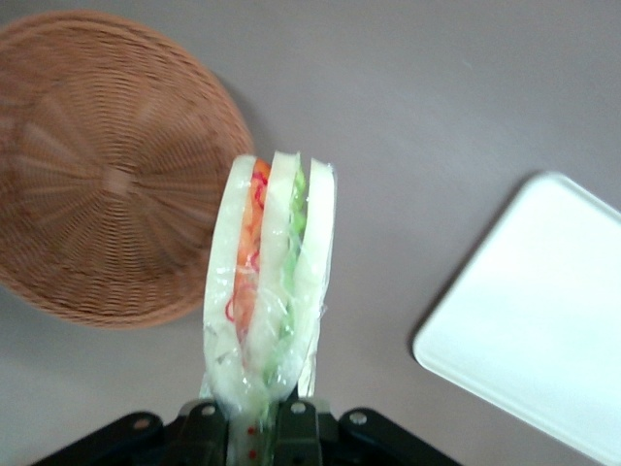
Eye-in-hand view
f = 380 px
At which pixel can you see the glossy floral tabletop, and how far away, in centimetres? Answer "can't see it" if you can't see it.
can't see it

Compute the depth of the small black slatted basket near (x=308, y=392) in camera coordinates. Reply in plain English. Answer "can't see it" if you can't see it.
can't see it

Where in the image can you see the reddish-brown wicker basket? Answer "can't see it" if you can't see it.
(x=97, y=174)

Give a pixel on the sandwich, and its distance along the optical axis in centimetres. Answer "can't see it" if you can't see it.
(x=269, y=291), 12.5cm

Can you see the cream-beige tray? (Y/N)
Y

